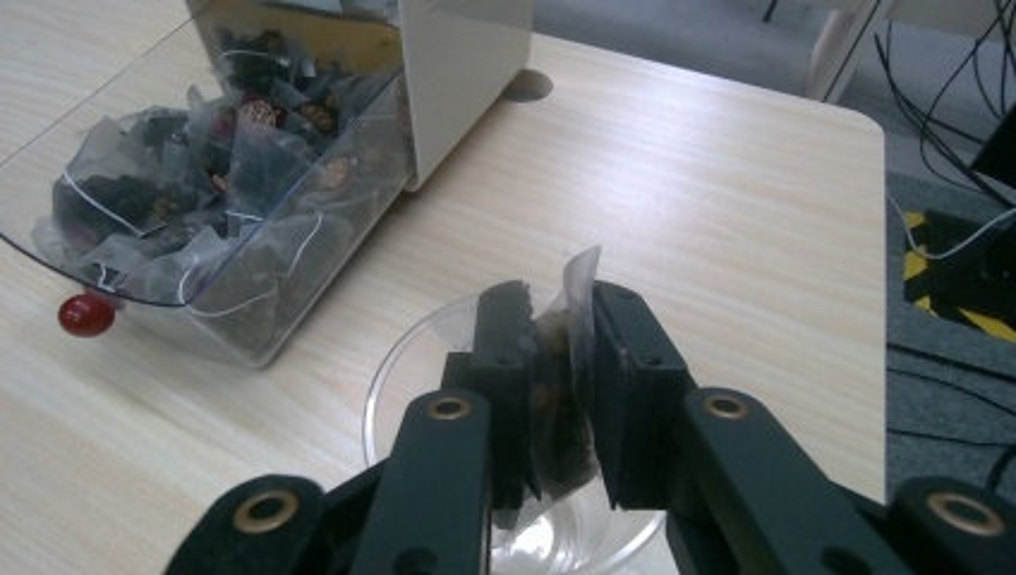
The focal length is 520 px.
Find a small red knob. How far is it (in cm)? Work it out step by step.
Location: (87, 317)
Opposite edges: (70, 298), (103, 332)
Span in the image = sqrt((103 - 70)**2 + (332 - 298)**2) = 47 px
Physical span ~ 1.7 cm
Depth = focal length * physical span / span in the image = 520 * 1.7 / 47 = 18.8 cm
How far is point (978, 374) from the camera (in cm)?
107.0
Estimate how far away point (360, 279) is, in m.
0.260
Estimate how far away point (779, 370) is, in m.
0.237
